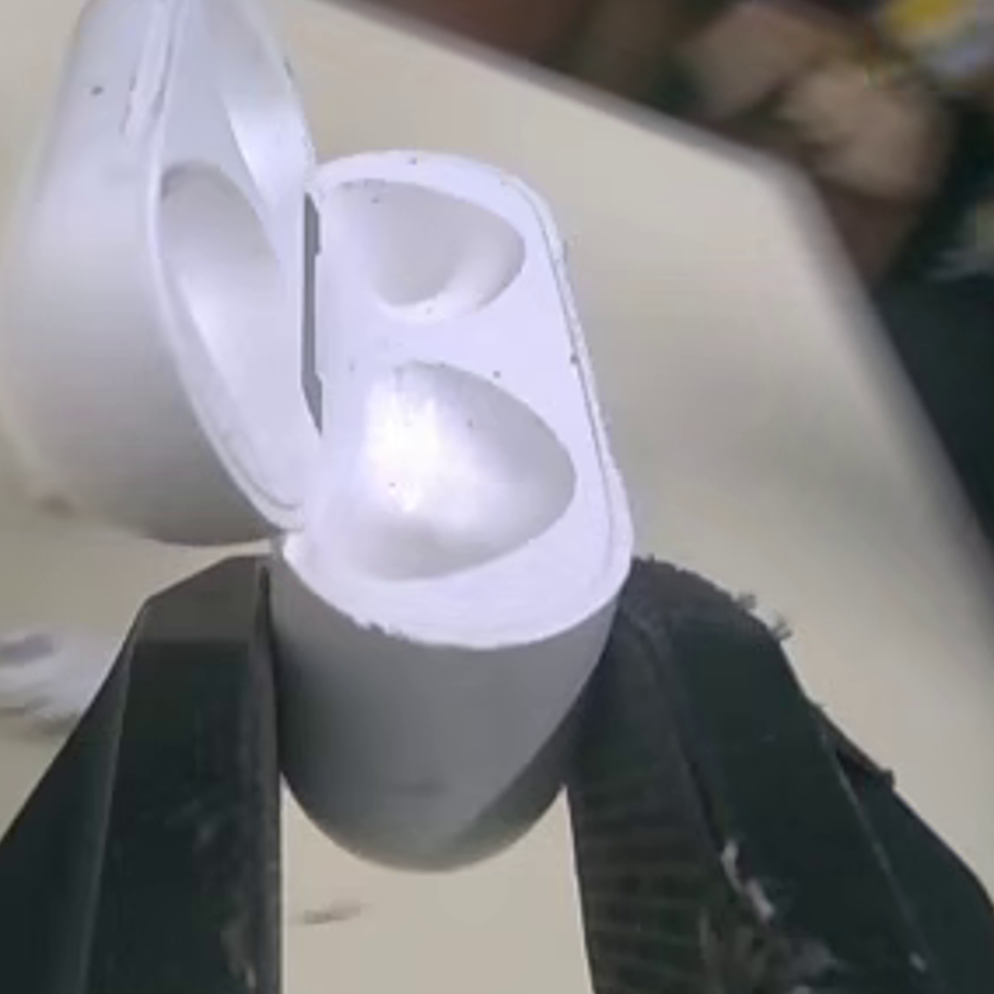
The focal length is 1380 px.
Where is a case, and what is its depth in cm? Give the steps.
Pixel: (470, 551)
Endpoints: (65, 74), (580, 692)
Size in pixels = √((580 - 65)² + (692 - 74)²) = 804 px
True size ≈ 4.6 cm
Depth = focal length · true size / size in pixels = 1380 · 4.6 / 804 = 7.9 cm
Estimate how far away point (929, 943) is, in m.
0.06
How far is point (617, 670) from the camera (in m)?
0.08
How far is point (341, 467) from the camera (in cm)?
8.3
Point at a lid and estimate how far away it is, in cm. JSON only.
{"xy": [145, 327], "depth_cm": 6.7}
